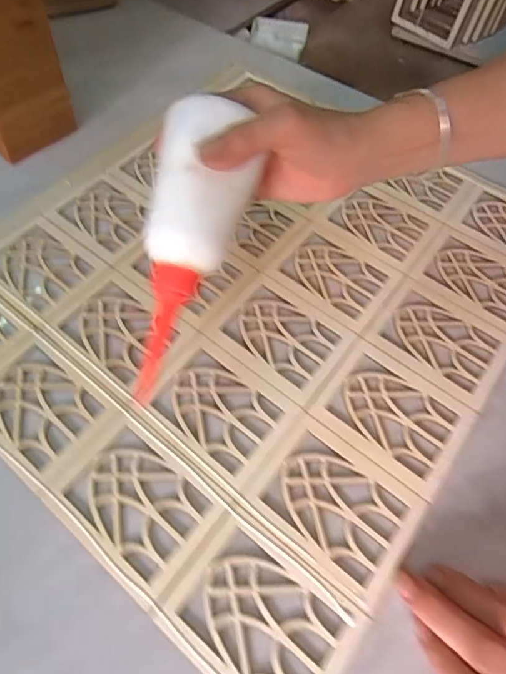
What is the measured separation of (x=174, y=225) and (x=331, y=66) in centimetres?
42.7

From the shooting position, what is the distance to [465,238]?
39.0cm

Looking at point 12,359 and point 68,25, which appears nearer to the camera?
point 12,359

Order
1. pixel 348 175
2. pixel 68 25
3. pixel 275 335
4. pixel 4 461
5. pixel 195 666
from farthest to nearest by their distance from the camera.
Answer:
pixel 68 25 → pixel 275 335 → pixel 348 175 → pixel 4 461 → pixel 195 666

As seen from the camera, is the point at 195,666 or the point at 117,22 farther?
the point at 117,22

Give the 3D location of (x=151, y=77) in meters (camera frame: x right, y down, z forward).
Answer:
(-0.112, -0.283, 0.482)

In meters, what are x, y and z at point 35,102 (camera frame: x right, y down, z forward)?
(-0.188, -0.203, 0.375)

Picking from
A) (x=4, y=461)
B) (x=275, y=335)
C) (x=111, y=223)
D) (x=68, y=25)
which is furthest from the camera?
(x=68, y=25)

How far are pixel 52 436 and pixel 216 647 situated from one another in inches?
5.73

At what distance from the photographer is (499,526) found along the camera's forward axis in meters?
0.281

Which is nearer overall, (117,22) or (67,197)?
(67,197)

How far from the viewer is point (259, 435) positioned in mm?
293

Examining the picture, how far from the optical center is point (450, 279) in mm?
367

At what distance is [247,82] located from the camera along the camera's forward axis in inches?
19.26

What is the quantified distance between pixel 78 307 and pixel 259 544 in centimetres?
19.8

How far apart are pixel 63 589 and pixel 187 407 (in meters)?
0.117

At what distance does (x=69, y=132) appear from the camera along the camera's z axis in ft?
1.377

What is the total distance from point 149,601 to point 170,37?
578mm

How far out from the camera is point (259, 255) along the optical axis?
0.363 metres

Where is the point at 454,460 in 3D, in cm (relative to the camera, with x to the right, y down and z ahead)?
(12.1, 7.4, 29.8)

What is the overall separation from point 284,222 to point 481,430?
20.8 cm

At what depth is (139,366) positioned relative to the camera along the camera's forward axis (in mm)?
307

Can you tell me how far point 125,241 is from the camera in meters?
0.361
